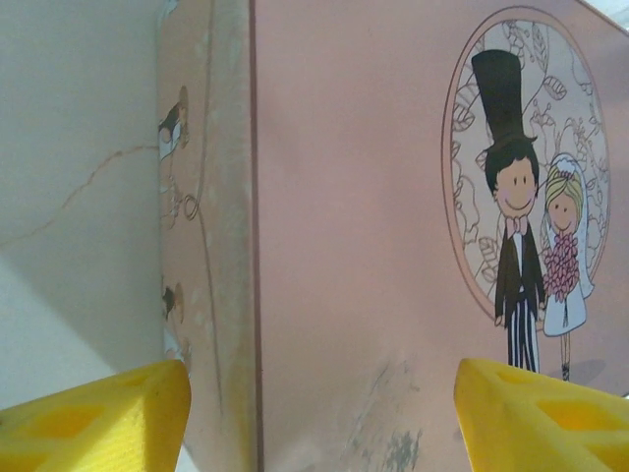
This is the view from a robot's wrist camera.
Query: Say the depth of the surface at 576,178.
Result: Looks like 0.161 m.
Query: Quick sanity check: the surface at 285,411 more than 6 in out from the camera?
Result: No.
